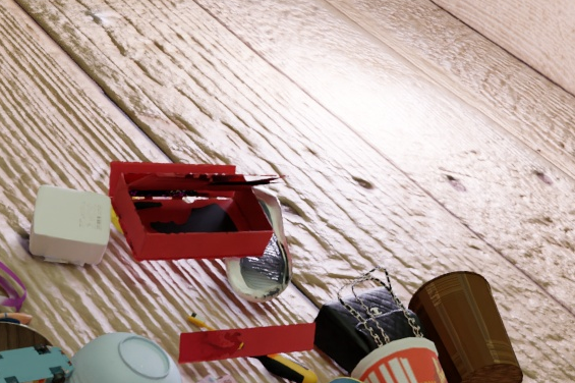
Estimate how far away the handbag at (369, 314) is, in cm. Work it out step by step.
Edge pixels: (319, 350), (399, 299)
True span parallel to the image plane ≈ 13.6 cm
Apparent span = √((399 - 319)² + (350 - 299)²) = 95 px
Focal length ≈ 930 px
Depth = focal length · true span / apparent span = 930 · 13.6 / 95 = 133.1 cm
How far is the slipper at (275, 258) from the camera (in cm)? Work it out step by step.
Edge pixels: (277, 197), (237, 296)
True span parallel to the image plane ≈ 16.4 cm
Apparent span = √((277 - 237)² + (296 - 197)²) = 107 px
Depth = focal length · true span / apparent span = 930 · 16.4 / 107 = 142.5 cm
